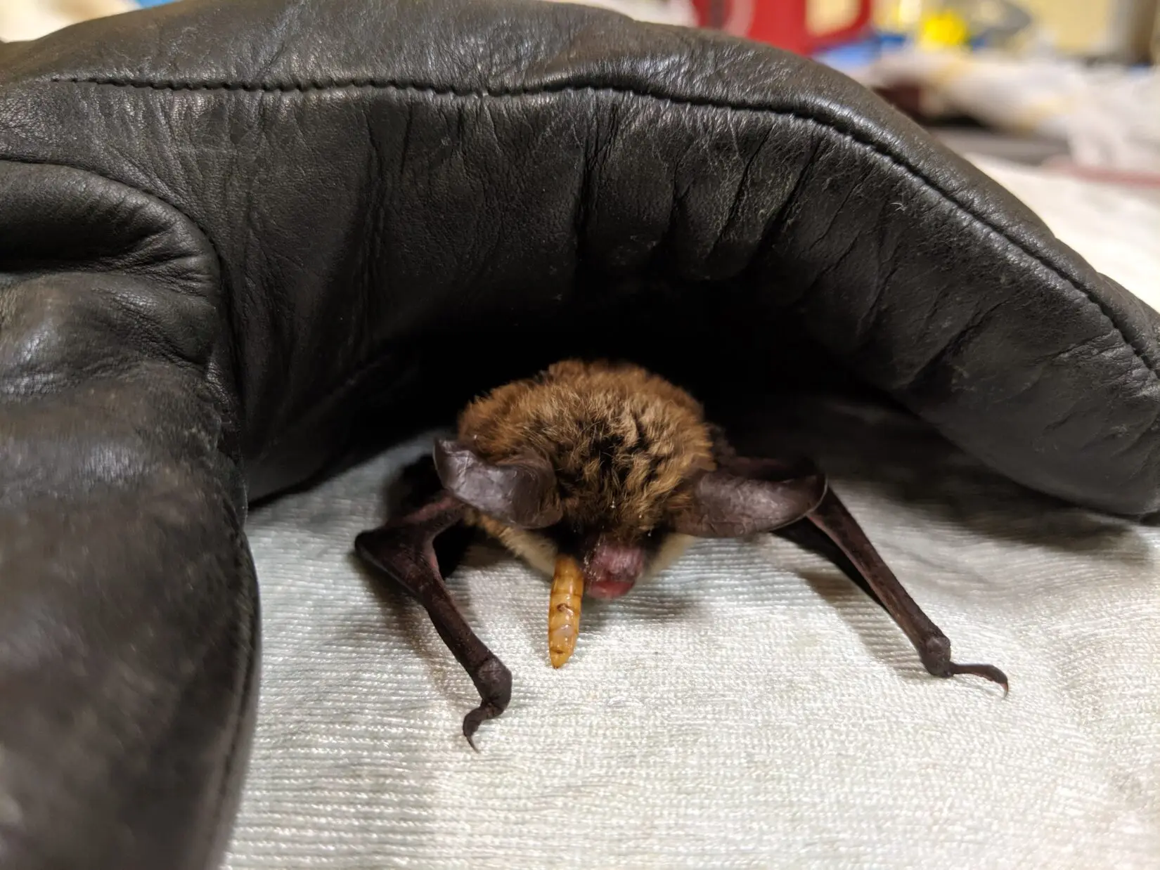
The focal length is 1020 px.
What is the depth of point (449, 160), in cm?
10.9
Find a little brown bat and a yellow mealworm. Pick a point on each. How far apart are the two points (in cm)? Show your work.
Little brown bat: pixel (615, 504), depth ≈ 12.8 cm
Yellow mealworm: pixel (564, 609), depth ≈ 11.8 cm
Difference in the image plane ≈ 1.3 cm
Depth difference = 12.8 − 11.8 = 1.0 cm
Distance = √(difference in the image plane² + depth difference²) = √(1.3² + 1.0²) = 1.6 cm
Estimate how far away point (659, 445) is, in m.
0.131
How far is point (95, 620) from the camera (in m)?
0.082
